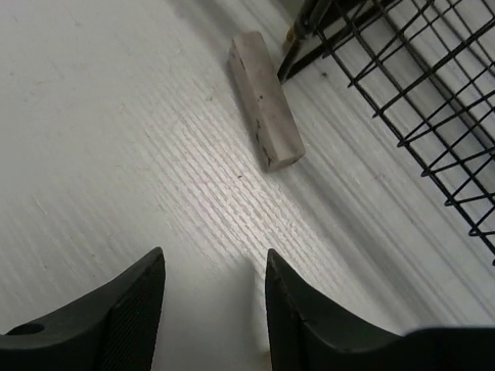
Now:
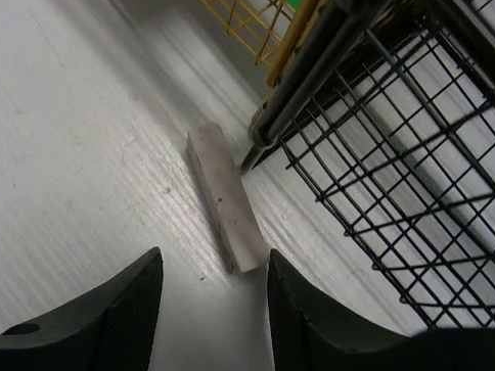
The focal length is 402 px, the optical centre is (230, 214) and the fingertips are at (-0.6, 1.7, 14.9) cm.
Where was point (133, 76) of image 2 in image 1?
out of view
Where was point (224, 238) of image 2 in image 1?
[262, 135]
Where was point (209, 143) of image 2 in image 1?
[251, 48]
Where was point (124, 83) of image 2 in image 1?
[171, 3]
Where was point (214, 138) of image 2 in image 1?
[256, 44]
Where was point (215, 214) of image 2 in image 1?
[254, 113]
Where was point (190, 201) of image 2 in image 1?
[230, 109]
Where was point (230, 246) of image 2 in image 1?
[269, 139]
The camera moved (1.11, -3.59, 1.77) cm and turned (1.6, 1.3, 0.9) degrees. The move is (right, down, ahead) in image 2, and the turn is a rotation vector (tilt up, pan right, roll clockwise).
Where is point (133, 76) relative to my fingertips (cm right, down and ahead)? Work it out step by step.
Match in image 1: out of view, so can't triangulate
Depth by eye ≈ 16.2 cm
Right of the camera = (x - centre x) × depth / focal length = (133 - 230) × 16.2 / 402 = -3.9 cm
Down from the camera = (y - centre y) × depth / focal length = (76 - 214) × 16.2 / 402 = -5.6 cm
Offset = (right, down, depth) - fingertips = (-3.9, -5.6, 16.2) - (-0.6, 1.7, 14.9) = (-3.3, -7.3, 1.3) cm
Would the fingertips close on that exact spot? no
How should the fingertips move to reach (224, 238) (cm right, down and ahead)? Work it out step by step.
Match in image 1: (262, 135)
Lens distortion: small
With the camera's turn undone = (262, 135) rotated by (-1.6, -1.3, -0.9) degrees = (252, 146)
Parallax in y = 146 - 238 = -92 px
Pixels from centre = 146 - 214 = -68 px
Depth = (focal length × move down - pixels from centre × move ahead) / parallax = (402 × (-3.59) - (-68) × 1.77) / (-92) = (-1443.18 - (-120.36)) / (-92) = -1322.82 / (-92) = 14.4 cm
Right of the camera = (x - centre x) × depth / focal length = (224 - 230) × 14.4 / 402 = -0.2 cm
Down from the camera = (y - centre y) × depth / focal length = (238 - 214) × 14.4 / 402 = 0.9 cm
Offset = (right, down, depth) - fingertips = (-0.2, 0.9, 14.4) - (-0.6, 1.7, 14.9) = (0.4, -0.8, -0.5) cm
Would the fingertips close on that exact spot? maybe
